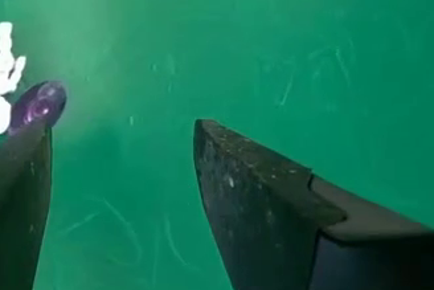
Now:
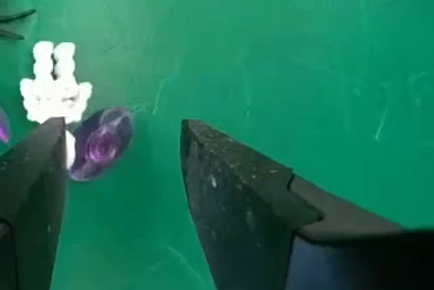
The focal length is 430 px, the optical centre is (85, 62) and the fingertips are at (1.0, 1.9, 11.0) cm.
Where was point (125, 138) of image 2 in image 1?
[60, 106]
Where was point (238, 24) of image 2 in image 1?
[162, 6]
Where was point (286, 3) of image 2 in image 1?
out of view
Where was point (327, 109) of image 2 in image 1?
[239, 80]
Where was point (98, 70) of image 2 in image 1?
[35, 47]
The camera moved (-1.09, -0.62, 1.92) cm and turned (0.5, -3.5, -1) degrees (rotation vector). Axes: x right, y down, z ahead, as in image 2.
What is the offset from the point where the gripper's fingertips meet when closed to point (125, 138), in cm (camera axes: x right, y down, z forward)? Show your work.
Same point in image 1: (60, 106)
Lens distortion: small
With the camera's turn undone = (60, 106) rotated by (-0.5, 3.5, 1) degrees = (85, 110)
Parallax in x = 85 - 125 = -40 px
Pixels from centre = 85 - 85 = 0 px
Depth = (focal length × move right - pixels from centre × move ahead) / parallax = (430 × (-1.09) - 0 × 1.92) / (-40) = (-468.7 - 0) / (-40) = -468.7 / (-40) = 11.7 cm
Right of the camera = (x - centre x) × depth / focal length = (125 - 85) × 11.7 / 430 = 1.1 cm
Down from the camera = (y - centre y) × depth / focal length = (138 - 62) × 11.7 / 430 = 2.1 cm
From the fingertips = (right, down, depth) - fingertips = (1.1, 2.1, 11.7) - (1.0, 1.9, 11.0) = (0.1, 0.2, 0.7) cm
Is that point where the fingertips would close? maybe
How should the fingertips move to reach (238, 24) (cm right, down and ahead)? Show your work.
Same point in image 1: (162, 6)
Lens distortion: small
With the camera's turn undone = (162, 6) rotated by (-0.5, 3.5, 1) degrees = (190, 11)
Parallax in x = 190 - 238 = -48 px
Pixels from centre = 190 - 85 = 105 px
Depth = (focal length × move right - pixels from centre × move ahead) / parallax = (430 × (-1.09) - 105 × 1.92) / (-48) = (-468.7 - 201.6) / (-48) = -670.3 / (-48) = 14.0 cm
Right of the camera = (x - centre x) × depth / focal length = (238 - 85) × 14.0 / 430 = 5.0 cm
Down from the camera = (y - centre y) × depth / focal length = (24 - 62) × 14.0 / 430 = -1.2 cm
From the fingertips = (right, down, depth) - fingertips = (5.0, -1.2, 14.0) - (1.0, 1.9, 11.0) = (4.0, -3.1, 3.0) cm
Is that point where the fingertips would close? no
